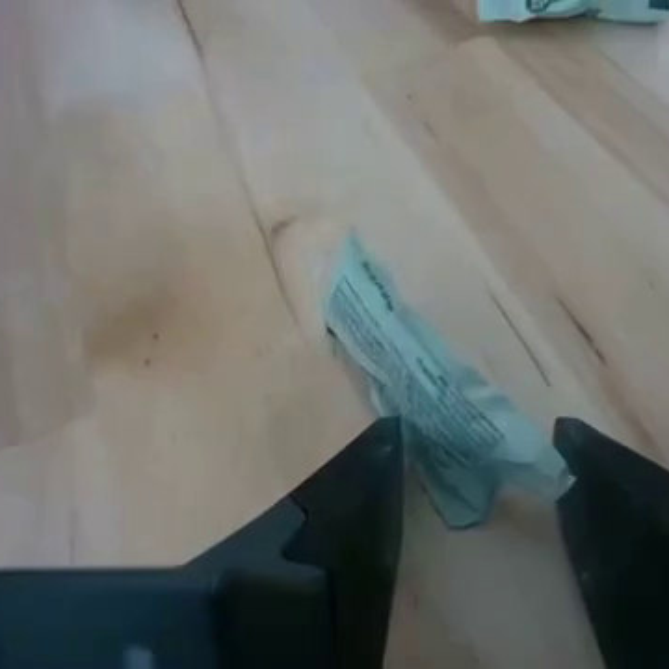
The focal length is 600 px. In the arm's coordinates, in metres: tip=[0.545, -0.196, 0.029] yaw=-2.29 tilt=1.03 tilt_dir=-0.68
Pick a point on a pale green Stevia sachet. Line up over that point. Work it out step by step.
Pale green Stevia sachet: at (430, 393)
Spot straight below the gripper: (480, 445)
Offset right in the image ≈ -0.009 m
Offset up in the image ≈ 0.003 m
Image right, in the arm's axes = (cos(yaw), sin(yaw)) = (cos(-2.29), sin(-2.29)) = (-0.659, -0.752)
Image up, in the arm's axes = (-sin(yaw), cos(yaw)) = (0.752, -0.659)
Move = offset right × image right + offset up × image up = -0.009 × (-0.659, -0.752) + 0.003 × (0.752, -0.659) = (0.008, 0.005) m
Goal = tip + move = (0.545, -0.196) + (0.008, 0.005) = (0.553, -0.191) m
Length of the move = √(0.008² + 0.005²) = 0.009 m
Lined up before moving (within 0.02 m)? 0.009 < 0.02, so yes
